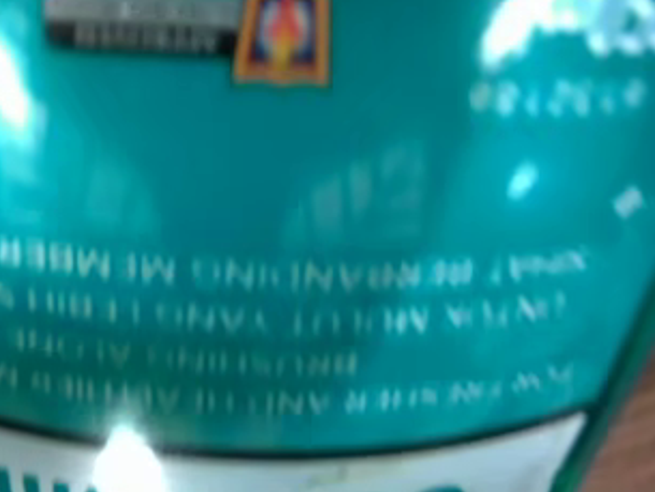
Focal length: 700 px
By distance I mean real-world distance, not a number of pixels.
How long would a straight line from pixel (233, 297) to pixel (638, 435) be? Somewhere around 3 inches.
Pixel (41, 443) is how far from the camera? Depth: 2 inches.
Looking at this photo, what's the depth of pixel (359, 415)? I'd say 2 inches.
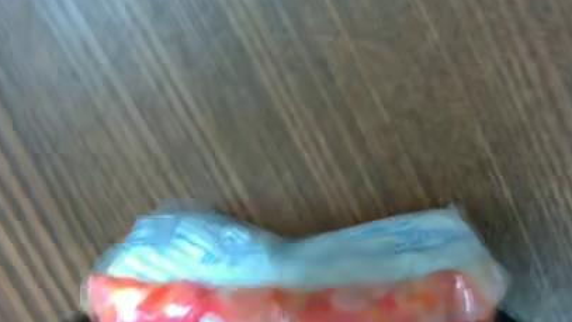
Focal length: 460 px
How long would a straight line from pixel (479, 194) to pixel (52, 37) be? Somewhere around 4 inches.
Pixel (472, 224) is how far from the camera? Depth: 4 inches.
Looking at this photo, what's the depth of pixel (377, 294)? I'd say 3 inches.
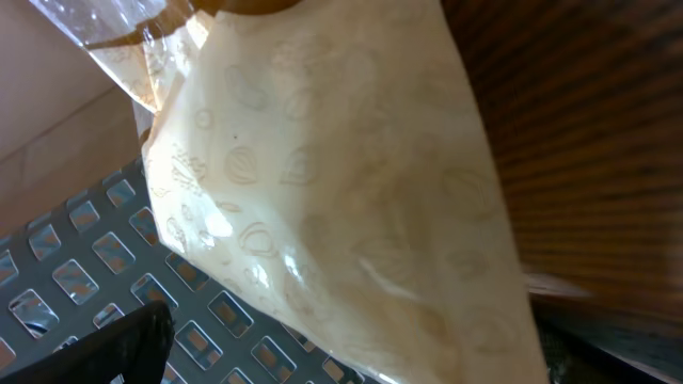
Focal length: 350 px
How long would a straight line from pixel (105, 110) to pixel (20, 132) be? Somewhere around 4 inches.
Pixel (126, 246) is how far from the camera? Depth: 8 inches.
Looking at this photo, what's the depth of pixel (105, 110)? I'd say 22 inches.
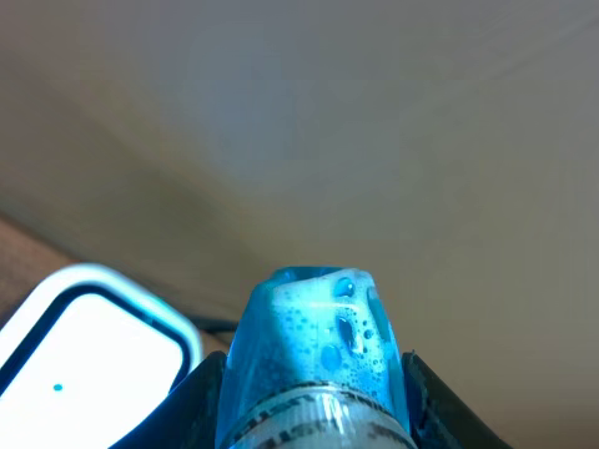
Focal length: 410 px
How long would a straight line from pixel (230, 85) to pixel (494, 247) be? Somewhere around 7 inches.
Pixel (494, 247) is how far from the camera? Depth: 10 inches.
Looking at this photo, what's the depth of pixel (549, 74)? I'd say 7 inches.
